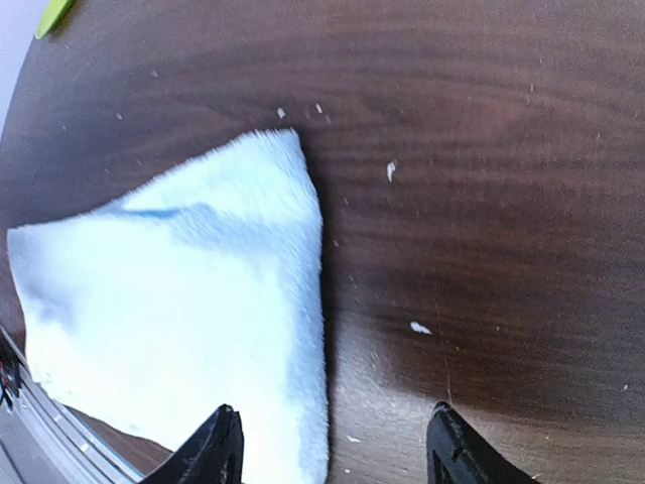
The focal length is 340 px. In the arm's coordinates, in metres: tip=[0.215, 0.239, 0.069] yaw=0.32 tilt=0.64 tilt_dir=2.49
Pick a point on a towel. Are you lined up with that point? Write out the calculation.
Towel: pixel (171, 299)
Spot straight below the gripper: (381, 374)
Gap right in the picture ≈ -0.110 m
Gap up in the picture ≈ 0.031 m
Picture right, in the arm's axes = (cos(yaw), sin(yaw)) = (cos(0.32), sin(0.32)) = (0.949, 0.315)
Picture up, in the arm's axes = (-sin(yaw), cos(yaw)) = (-0.315, 0.949)
Move = gap right × picture right + gap up × picture up = -0.110 × (0.949, 0.315) + 0.031 × (-0.315, 0.949) = (-0.114, -0.005) m
Goal = tip + move = (0.215, 0.239) + (-0.114, -0.005) = (0.101, 0.234) m
Length of the move = √((-0.114)² + (-0.005)²) = 0.114 m
Lined up (within 0.02 m)? 0.114 ≥ 0.02, so no
